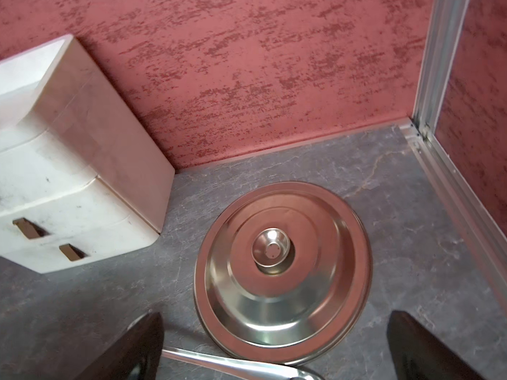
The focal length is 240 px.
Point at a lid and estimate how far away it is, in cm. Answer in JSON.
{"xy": [284, 269], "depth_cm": 32.8}
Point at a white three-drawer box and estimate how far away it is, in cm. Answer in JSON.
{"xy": [52, 173], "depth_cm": 31.1}
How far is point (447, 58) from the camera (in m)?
0.38
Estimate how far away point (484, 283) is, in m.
0.28
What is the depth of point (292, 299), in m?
0.31
